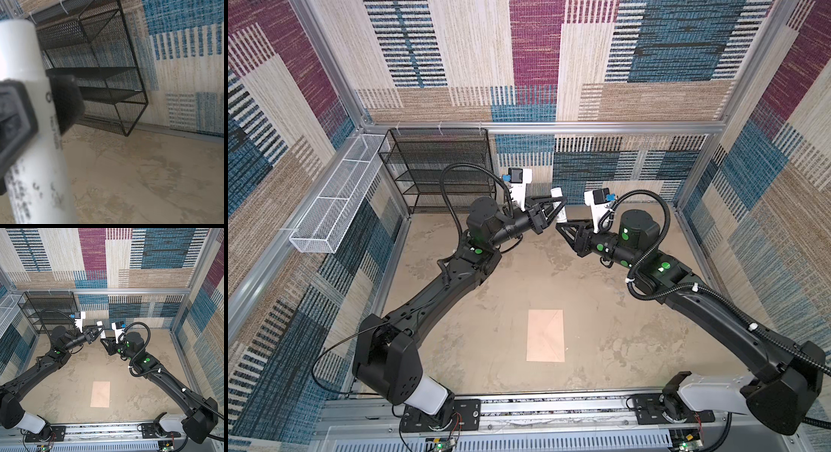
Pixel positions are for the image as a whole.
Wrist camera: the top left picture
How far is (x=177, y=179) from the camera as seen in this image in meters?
0.513

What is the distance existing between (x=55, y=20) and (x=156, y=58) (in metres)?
0.284

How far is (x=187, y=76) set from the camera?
555mm

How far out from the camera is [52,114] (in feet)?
0.227

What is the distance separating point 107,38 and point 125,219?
0.427m

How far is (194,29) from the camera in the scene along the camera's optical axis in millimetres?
486

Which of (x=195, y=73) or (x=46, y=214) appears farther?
(x=195, y=73)

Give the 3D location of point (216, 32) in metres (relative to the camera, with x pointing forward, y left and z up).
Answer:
(0.473, -0.185, 0.136)

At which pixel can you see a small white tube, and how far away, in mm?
[37, 158], 64 mm

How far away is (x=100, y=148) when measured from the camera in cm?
65.9

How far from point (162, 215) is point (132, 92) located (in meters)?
0.278

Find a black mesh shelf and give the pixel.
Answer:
[96, 64]

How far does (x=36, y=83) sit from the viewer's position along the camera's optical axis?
0.064 metres

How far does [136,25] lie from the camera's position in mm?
529

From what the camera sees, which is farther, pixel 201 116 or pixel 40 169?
pixel 201 116

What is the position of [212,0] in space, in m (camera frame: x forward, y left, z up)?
(0.445, -0.164, 0.181)

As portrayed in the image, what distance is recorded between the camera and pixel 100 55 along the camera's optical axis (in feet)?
2.073

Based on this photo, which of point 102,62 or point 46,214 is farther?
point 102,62

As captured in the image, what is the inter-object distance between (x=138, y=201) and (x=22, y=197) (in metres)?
0.466
